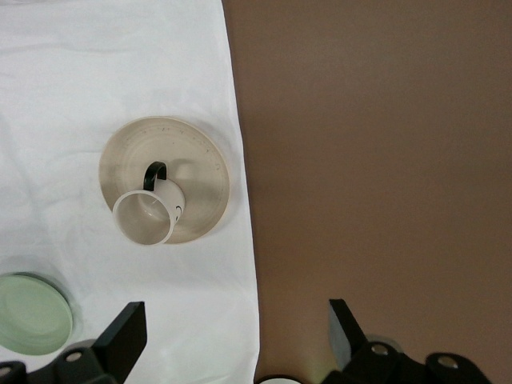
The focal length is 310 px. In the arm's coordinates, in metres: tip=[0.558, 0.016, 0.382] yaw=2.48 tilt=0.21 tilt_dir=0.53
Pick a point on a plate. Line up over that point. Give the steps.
Plate: pixel (199, 160)
Where the gripper would land: (266, 158)
Offset right in the picture ≈ -0.116 m
Offset up in the picture ≈ -0.002 m
Picture right, in the arm's axes = (cos(yaw), sin(yaw)) = (cos(2.48), sin(2.48)) = (-0.789, 0.614)
Picture up, in the arm's axes = (-sin(yaw), cos(yaw)) = (-0.614, -0.789)
Move = offset right × picture right + offset up × picture up = -0.116 × (-0.789, 0.614) + (-0.002) × (-0.614, -0.789) = (0.093, -0.070) m
Goal = tip + move = (0.558, 0.016) + (0.093, -0.070) = (0.651, -0.054) m
Distance to move = √(0.093² + (-0.070)²) = 0.116 m
Lined up before the move (within 0.02 m)? 0.116 ≥ 0.02, so no
